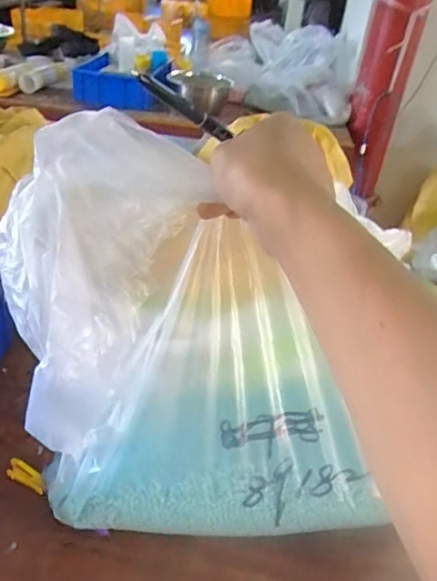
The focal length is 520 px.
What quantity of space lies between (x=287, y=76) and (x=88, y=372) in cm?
229.1

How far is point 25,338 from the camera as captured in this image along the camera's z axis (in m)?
0.381

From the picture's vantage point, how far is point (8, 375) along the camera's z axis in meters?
0.673

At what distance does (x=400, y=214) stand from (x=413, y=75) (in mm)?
543

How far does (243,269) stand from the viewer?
0.416 meters

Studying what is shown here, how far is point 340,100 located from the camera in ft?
7.053

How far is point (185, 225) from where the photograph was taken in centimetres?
39.4

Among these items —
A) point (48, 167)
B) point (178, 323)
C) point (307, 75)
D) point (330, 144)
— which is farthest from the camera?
point (307, 75)

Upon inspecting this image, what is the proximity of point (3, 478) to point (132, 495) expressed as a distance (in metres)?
0.179

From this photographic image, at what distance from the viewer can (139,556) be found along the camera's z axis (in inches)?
18.48

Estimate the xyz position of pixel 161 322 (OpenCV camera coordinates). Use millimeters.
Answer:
(-47, 26, 422)

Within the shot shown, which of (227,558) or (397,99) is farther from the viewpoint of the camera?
(397,99)

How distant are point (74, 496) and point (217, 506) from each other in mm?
127

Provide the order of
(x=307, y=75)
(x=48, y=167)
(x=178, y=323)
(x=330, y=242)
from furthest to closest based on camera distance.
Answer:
(x=307, y=75) → (x=178, y=323) → (x=48, y=167) → (x=330, y=242)

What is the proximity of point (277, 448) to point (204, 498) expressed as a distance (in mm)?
78

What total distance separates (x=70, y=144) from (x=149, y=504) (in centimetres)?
30.2

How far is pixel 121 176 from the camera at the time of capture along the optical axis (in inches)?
14.16

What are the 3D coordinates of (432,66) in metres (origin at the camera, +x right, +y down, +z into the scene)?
(0.866, -0.906, 2.212)

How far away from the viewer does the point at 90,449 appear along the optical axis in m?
0.427

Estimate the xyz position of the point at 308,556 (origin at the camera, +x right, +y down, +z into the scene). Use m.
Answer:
(0.086, 0.256, 0.489)

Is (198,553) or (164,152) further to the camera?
(198,553)

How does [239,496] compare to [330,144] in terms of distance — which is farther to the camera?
[330,144]

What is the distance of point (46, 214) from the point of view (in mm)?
329
